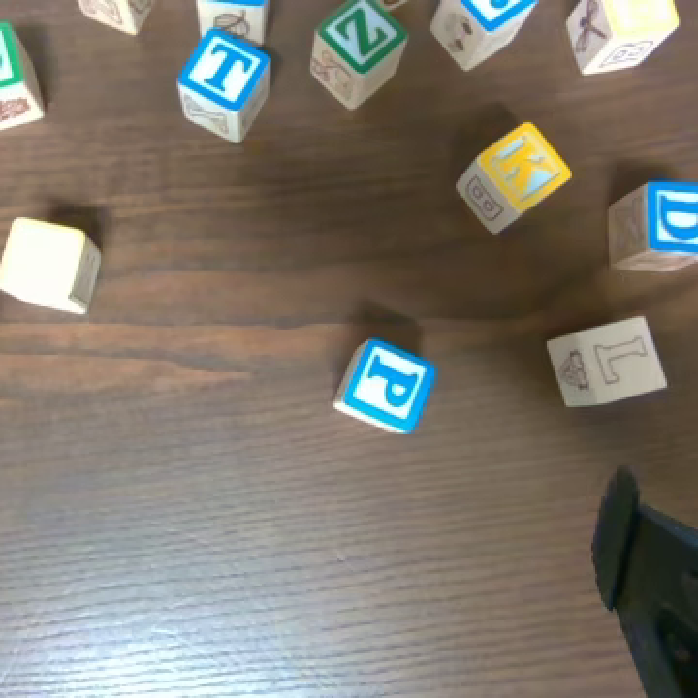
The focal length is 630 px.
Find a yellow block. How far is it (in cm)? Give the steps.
Pixel: (522, 165)
Edges: (502, 139), (545, 194)
Span in the image = √((545 − 502)² + (194 − 139)²) = 70 px
Actual span ≈ 2.9 cm
Depth = focal length × actual span / span in the image = 630 × 2.9 / 70 = 26.1 cm
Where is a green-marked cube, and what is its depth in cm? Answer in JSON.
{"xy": [359, 37], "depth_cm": 27.0}
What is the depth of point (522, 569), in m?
0.270
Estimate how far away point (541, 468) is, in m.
0.277
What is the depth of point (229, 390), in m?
0.277
